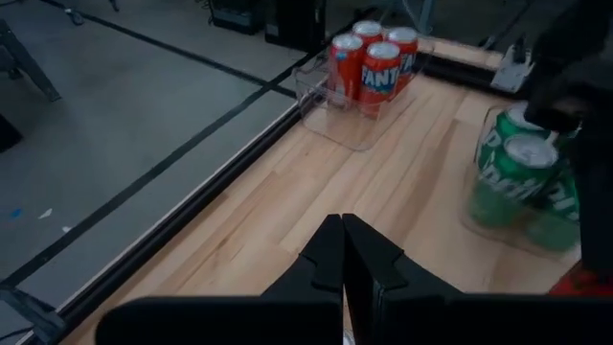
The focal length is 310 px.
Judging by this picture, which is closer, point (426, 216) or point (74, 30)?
point (426, 216)

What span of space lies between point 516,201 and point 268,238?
321mm

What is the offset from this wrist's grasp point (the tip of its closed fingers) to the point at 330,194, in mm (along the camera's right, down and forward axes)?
(24, 10, 379)

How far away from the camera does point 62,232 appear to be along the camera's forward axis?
147.2 cm

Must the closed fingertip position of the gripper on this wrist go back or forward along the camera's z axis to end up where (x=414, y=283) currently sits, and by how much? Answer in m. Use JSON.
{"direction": "back", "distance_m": 0.049}

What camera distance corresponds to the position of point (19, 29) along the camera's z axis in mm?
3036

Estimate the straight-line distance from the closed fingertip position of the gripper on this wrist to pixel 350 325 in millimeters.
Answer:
293

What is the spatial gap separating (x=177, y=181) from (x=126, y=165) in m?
0.361

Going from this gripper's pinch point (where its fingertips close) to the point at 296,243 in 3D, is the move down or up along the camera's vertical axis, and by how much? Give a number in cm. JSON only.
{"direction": "down", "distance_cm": 7.5}

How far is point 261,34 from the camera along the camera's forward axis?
2.908m

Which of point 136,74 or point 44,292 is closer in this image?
point 44,292

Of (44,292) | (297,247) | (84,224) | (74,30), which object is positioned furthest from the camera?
(74,30)

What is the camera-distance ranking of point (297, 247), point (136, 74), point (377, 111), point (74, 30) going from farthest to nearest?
point (74, 30)
point (136, 74)
point (377, 111)
point (297, 247)

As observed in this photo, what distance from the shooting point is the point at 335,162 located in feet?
1.752

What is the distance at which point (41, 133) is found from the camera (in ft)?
6.506

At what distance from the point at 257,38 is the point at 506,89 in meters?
2.626

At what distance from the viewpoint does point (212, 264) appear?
1.352 ft

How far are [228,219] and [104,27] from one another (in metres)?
3.604

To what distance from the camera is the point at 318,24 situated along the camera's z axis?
101.60 inches

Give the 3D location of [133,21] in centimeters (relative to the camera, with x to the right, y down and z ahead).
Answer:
(-180.4, -158.5, 316.2)

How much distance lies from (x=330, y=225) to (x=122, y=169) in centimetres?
196.9

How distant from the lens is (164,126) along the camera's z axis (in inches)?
78.89

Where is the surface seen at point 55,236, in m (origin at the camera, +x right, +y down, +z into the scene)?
(-1.204, 0.288, 1.456)

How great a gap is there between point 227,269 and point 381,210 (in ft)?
0.769

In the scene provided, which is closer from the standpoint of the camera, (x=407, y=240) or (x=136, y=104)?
(x=407, y=240)

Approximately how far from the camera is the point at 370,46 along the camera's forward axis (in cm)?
54.7

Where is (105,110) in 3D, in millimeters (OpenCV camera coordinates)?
(-1407, -449, 2131)
